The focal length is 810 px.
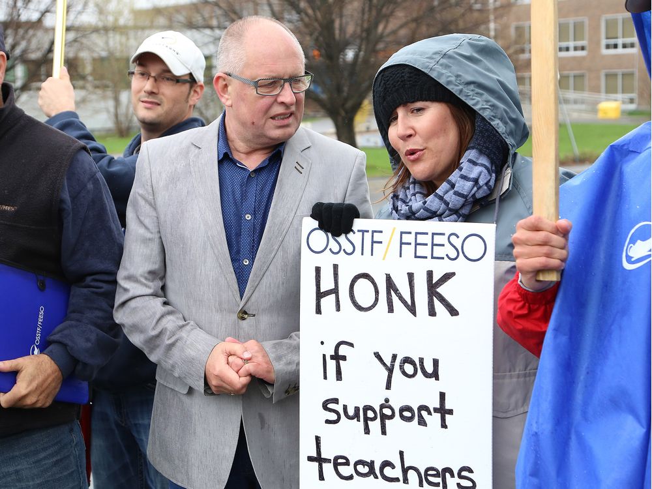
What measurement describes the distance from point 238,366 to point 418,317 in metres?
0.64

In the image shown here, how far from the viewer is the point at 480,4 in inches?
834

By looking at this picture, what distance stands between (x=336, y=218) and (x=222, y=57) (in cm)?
94

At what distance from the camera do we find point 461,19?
19.8 metres

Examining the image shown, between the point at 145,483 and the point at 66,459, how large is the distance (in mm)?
986

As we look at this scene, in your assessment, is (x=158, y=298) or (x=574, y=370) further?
(x=158, y=298)

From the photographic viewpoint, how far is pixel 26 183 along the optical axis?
2668 mm

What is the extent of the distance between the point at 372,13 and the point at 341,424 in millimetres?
18964

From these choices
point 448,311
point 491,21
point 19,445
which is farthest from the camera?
point 491,21

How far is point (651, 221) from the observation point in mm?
1692

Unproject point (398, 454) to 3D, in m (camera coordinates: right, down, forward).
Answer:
(0.20, 0.59, 2.28)

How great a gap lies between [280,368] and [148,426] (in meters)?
1.15

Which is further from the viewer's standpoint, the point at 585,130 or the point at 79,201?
the point at 585,130

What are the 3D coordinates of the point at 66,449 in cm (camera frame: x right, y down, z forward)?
(-88, 69, 274)

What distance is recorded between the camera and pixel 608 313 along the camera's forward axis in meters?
1.75

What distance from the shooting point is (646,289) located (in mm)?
1646

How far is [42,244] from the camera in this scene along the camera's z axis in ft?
8.81

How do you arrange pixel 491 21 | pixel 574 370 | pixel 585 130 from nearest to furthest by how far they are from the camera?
pixel 574 370 → pixel 491 21 → pixel 585 130

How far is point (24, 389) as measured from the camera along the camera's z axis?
2.56 meters

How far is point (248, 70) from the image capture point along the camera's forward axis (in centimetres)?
279

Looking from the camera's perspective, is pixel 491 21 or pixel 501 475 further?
pixel 491 21

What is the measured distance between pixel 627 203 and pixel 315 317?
3.14ft

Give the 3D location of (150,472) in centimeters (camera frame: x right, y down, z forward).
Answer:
(-76, 99, 353)
